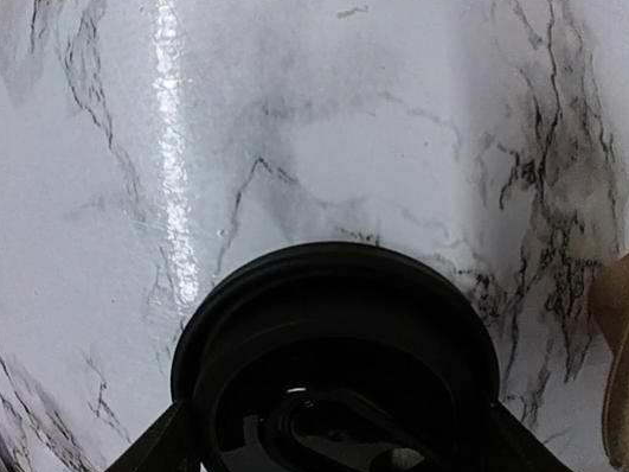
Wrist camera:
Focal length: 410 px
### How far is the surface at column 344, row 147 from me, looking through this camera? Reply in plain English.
The camera sees the surface at column 344, row 147 at a depth of 9.2 cm.

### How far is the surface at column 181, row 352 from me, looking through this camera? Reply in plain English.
The camera sees the surface at column 181, row 352 at a depth of 9.7 cm.

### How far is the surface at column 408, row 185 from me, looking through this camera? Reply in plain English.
The camera sees the surface at column 408, row 185 at a depth of 9.4 cm.

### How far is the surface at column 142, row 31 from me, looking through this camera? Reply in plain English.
The camera sees the surface at column 142, row 31 at a depth of 8.8 cm.

